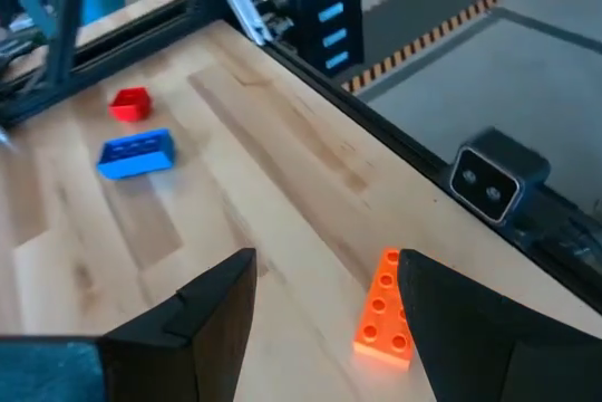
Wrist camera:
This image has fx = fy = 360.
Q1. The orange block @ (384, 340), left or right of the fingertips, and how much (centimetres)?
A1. 3.8 centimetres right

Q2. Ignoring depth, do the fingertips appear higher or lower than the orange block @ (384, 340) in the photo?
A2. Higher

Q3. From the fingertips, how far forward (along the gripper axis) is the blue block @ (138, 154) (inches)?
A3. 9.1 inches

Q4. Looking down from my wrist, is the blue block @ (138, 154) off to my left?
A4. Yes

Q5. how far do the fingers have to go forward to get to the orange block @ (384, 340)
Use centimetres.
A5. 7.3 centimetres

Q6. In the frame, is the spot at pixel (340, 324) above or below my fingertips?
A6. Below

